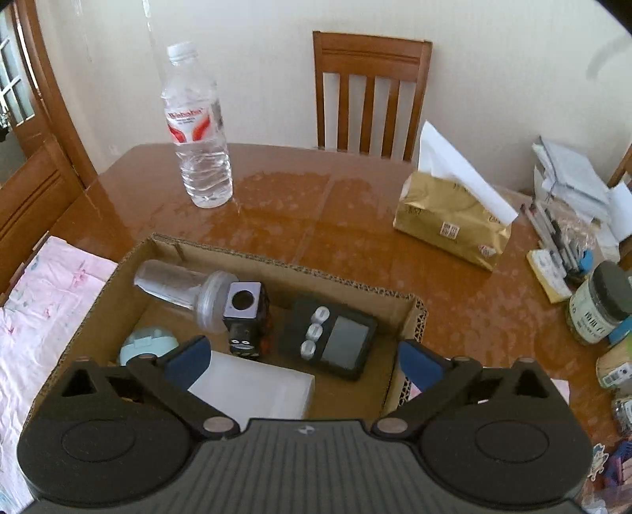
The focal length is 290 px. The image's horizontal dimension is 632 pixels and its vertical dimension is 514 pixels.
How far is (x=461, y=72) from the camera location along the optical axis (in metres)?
0.714

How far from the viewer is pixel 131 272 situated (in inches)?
9.44

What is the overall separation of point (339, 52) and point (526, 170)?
838 mm

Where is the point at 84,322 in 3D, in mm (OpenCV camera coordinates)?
(-189, 43, 196)

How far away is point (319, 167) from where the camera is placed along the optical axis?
42.2cm

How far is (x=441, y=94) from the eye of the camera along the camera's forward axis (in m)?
0.806

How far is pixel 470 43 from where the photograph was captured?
0.618 meters

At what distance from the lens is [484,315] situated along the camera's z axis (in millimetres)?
262

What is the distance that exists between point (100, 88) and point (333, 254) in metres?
1.720

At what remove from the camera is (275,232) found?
34.6cm

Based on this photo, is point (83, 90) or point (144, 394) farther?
point (83, 90)

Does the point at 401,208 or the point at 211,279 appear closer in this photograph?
the point at 211,279

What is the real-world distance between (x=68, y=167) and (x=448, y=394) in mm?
679

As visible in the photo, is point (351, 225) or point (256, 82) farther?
point (256, 82)

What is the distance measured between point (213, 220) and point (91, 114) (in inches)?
68.49

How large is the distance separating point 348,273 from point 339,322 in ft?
0.303

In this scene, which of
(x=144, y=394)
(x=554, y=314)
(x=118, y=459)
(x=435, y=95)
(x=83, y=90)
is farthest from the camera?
(x=83, y=90)

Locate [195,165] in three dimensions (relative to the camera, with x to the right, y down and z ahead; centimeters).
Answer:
(-13.5, -13.0, 32.6)

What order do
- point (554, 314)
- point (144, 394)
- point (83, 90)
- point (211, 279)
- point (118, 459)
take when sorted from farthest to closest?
point (83, 90) > point (554, 314) > point (211, 279) > point (144, 394) > point (118, 459)

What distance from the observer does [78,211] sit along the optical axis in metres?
0.418

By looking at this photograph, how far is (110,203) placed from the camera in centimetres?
41.6

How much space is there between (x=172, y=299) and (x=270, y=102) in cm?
105.3

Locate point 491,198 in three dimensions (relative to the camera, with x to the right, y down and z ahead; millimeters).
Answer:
(167, -65, 221)
